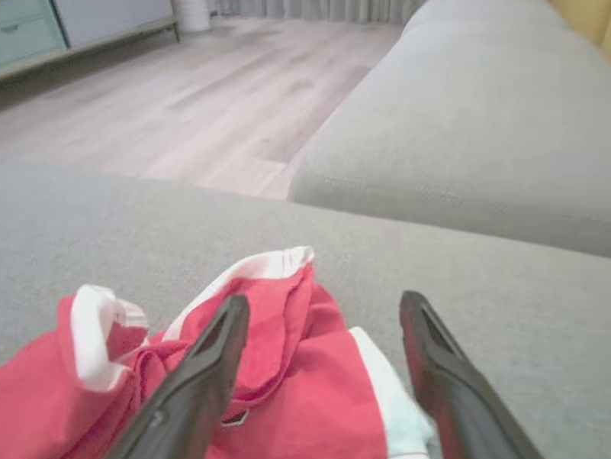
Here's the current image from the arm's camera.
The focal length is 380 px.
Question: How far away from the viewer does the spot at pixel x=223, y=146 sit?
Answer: approx. 1414 millimeters

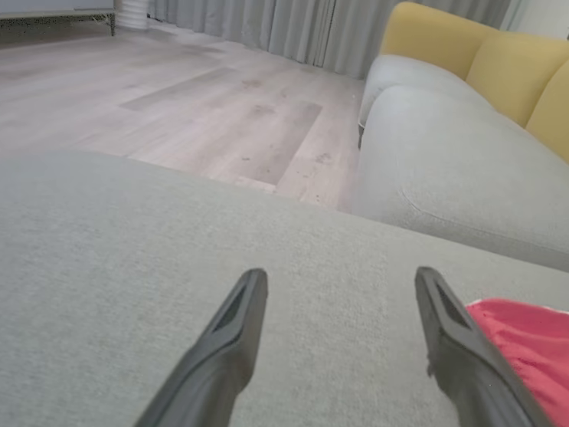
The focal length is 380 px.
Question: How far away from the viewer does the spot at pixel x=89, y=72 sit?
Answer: approx. 1947 millimeters

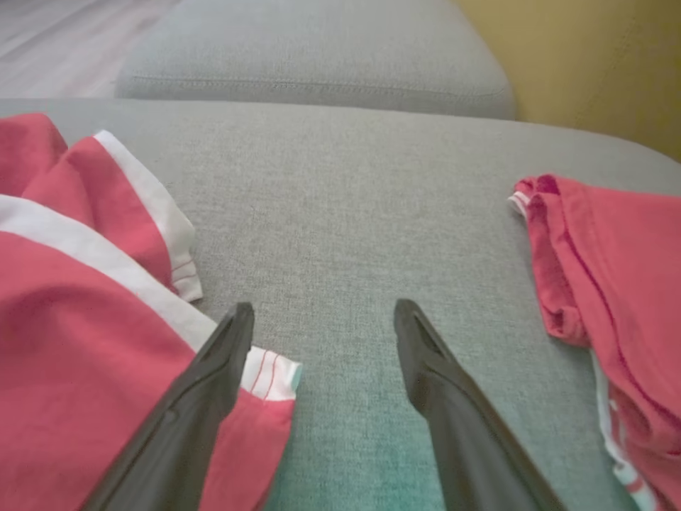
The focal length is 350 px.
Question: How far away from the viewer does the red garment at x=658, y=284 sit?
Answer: approx. 158 millimeters

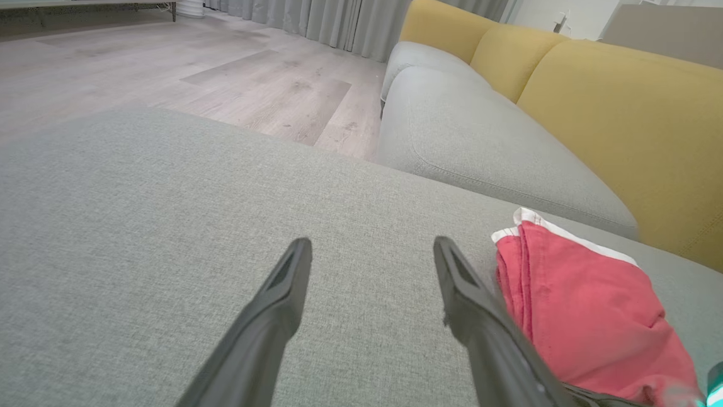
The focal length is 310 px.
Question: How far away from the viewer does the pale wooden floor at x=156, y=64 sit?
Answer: approx. 1607 millimeters

